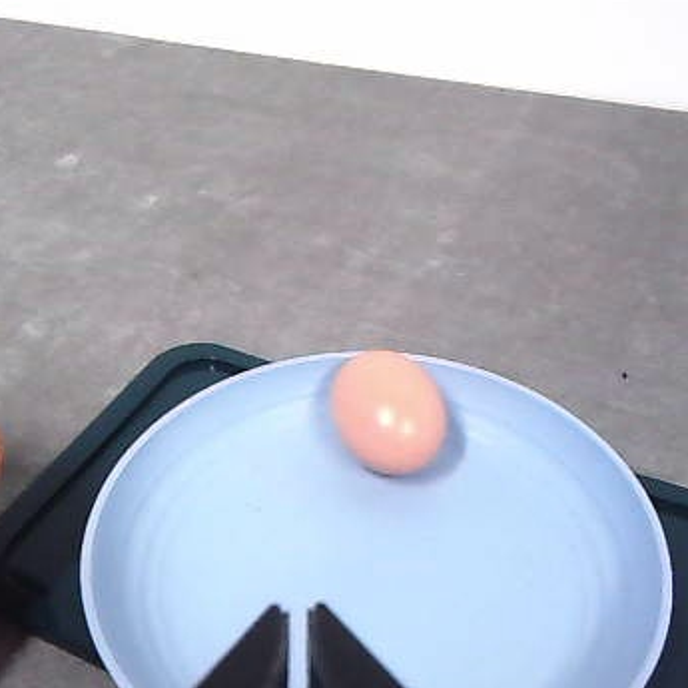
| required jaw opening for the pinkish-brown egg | 4.4 centimeters |
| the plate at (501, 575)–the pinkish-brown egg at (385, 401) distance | 7.6 centimeters |
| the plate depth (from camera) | 32.6 centimeters |
